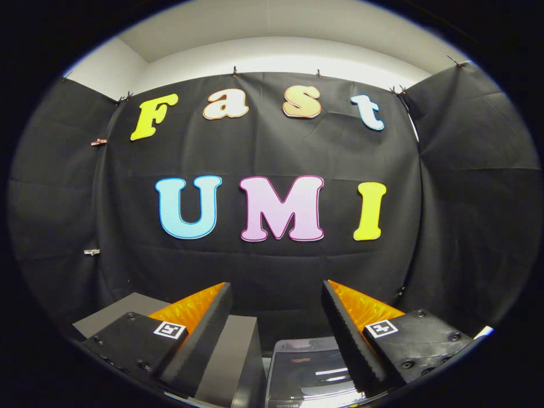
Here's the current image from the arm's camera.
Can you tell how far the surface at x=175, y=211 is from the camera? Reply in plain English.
Estimated at 73.4 centimeters.
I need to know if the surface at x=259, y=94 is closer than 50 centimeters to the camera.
No
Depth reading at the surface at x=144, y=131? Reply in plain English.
Estimated at 73.2 centimeters.
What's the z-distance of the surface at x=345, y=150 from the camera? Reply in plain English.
The camera is 75.4 centimeters from the surface at x=345, y=150.
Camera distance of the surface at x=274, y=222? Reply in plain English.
Roughly 74.3 centimeters from the viewpoint.
